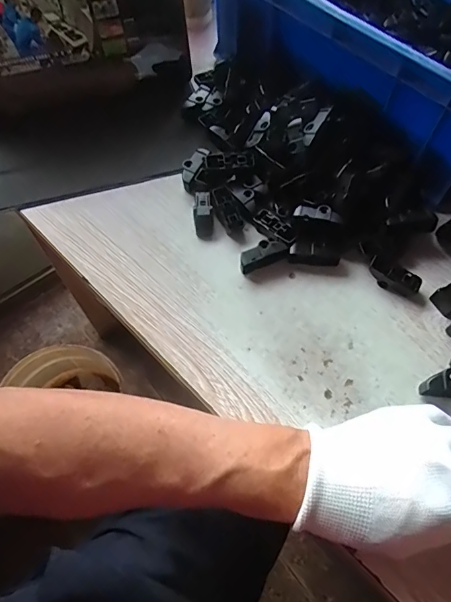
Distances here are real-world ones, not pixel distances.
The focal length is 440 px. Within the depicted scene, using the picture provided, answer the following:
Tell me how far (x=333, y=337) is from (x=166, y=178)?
9.28 inches

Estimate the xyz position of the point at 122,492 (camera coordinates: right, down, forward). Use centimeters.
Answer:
(-6.7, 12.4, 28.4)

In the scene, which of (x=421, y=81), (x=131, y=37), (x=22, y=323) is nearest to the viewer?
(x=421, y=81)

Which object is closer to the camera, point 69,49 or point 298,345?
point 298,345

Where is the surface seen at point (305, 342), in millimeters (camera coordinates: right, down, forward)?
(70, 36, 378)

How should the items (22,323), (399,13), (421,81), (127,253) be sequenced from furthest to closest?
(22,323)
(399,13)
(127,253)
(421,81)

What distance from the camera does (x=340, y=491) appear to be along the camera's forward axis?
276 millimetres

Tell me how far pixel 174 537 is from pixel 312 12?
0.533 meters

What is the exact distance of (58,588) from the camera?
374 mm

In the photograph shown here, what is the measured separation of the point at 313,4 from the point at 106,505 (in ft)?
1.424

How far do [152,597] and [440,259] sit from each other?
0.407 meters

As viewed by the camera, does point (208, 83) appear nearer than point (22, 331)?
Yes

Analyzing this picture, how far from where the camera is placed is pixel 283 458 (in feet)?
0.954

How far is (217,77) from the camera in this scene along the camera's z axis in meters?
0.491

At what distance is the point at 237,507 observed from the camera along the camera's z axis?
0.284m

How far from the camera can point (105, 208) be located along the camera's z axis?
1.452ft

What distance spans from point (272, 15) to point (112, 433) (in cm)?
41.7

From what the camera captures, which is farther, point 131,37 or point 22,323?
point 22,323

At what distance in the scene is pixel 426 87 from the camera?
35.5 cm

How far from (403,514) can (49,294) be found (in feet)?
3.723

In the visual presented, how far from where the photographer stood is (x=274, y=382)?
0.364m

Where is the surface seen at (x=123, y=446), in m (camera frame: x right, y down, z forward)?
(-0.066, 0.095, 0.284)

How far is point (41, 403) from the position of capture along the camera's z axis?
28.6 centimetres
